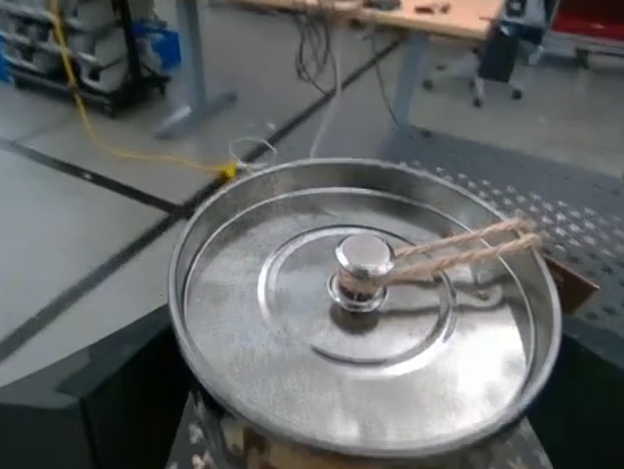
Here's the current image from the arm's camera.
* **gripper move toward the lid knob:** Right 0 inches; up 1 inch; back 1 inch
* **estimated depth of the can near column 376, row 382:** 3 inches
